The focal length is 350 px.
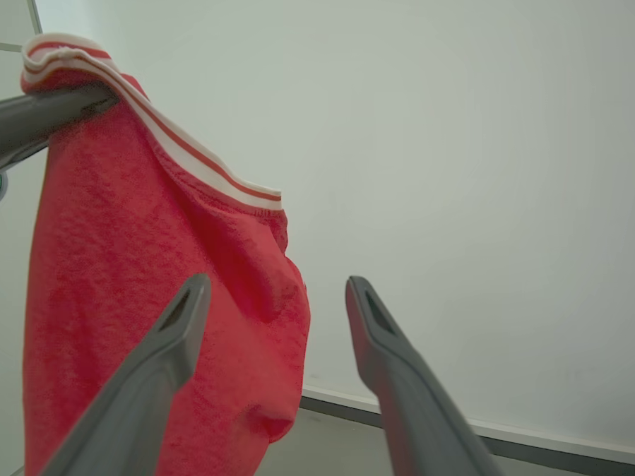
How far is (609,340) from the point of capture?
0.552 m

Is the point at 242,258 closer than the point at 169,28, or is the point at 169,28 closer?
the point at 242,258

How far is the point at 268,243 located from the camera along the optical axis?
0.201 metres

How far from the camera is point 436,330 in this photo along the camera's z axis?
2.159 ft

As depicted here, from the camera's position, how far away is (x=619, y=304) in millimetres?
534

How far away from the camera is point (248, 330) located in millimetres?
200

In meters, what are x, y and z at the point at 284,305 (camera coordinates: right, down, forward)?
(-0.022, 0.043, 0.217)

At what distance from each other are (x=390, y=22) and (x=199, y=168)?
50.2cm

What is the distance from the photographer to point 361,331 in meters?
0.090

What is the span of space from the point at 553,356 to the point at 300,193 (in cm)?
52.3

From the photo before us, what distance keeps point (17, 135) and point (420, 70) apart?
0.544 m

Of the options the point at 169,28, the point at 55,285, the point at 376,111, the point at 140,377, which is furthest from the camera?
the point at 169,28

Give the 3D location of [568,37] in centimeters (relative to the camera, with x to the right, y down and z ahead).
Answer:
(31.8, -25.6, 47.6)

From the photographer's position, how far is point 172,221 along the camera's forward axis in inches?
6.62

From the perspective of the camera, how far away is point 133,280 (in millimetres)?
155

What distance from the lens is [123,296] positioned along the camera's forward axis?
0.153m

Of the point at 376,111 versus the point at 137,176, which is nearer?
the point at 137,176

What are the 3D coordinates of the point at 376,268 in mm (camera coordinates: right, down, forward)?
(109, 58, 670)

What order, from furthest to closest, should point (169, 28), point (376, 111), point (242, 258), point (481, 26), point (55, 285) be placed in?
point (169, 28) → point (376, 111) → point (481, 26) → point (242, 258) → point (55, 285)

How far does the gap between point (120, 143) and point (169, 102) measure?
2.235 feet

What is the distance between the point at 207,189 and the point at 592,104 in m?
0.539

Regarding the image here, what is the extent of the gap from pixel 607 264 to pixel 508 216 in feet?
0.486

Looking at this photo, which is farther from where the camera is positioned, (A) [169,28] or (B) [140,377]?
(A) [169,28]
